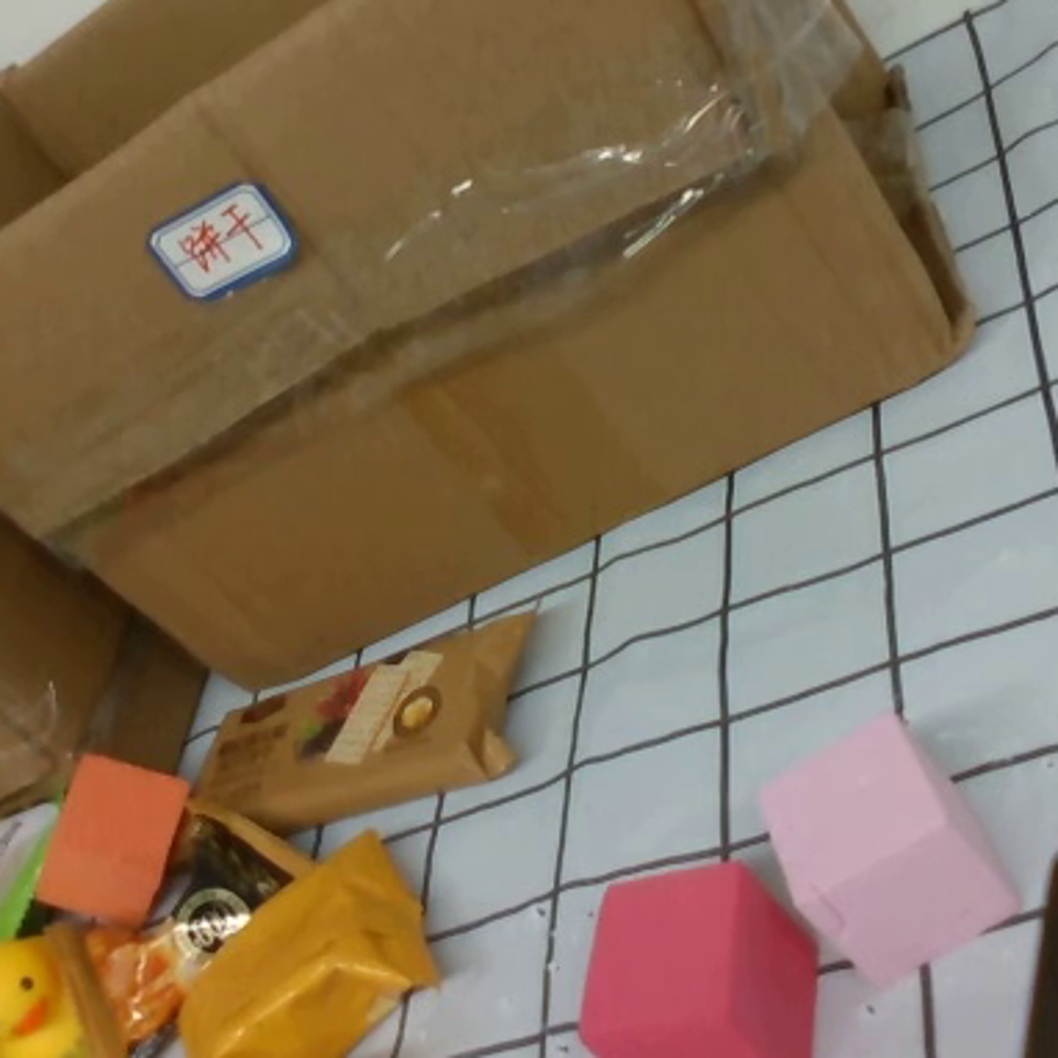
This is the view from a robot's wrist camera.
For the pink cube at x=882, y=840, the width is 4.2 centimetres.
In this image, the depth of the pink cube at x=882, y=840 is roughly 34.3 centimetres.
